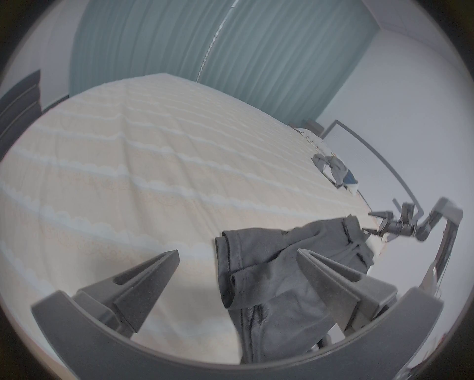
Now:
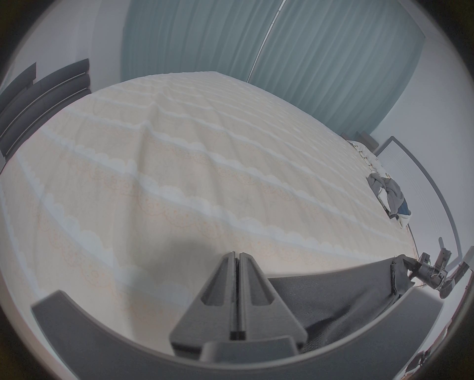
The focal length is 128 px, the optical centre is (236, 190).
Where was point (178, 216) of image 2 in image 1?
[166, 199]
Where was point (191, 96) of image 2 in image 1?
[149, 104]
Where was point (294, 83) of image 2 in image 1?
[243, 80]
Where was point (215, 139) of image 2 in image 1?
[179, 142]
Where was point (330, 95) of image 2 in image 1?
[277, 88]
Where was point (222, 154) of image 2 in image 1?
[186, 153]
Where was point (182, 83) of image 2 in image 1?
[138, 91]
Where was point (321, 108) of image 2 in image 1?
[269, 101]
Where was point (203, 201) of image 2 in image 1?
[181, 187]
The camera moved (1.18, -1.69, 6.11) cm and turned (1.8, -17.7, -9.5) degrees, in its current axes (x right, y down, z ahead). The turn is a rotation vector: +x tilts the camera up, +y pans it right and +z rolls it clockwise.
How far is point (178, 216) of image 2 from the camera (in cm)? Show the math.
Same point in image 1: (166, 199)
Lens distortion: too large to triangulate
Estimated depth ≈ 10.5 cm
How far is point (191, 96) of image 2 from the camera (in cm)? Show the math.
Same point in image 1: (149, 104)
Lens distortion: too large to triangulate
Estimated depth ≈ 28.1 cm
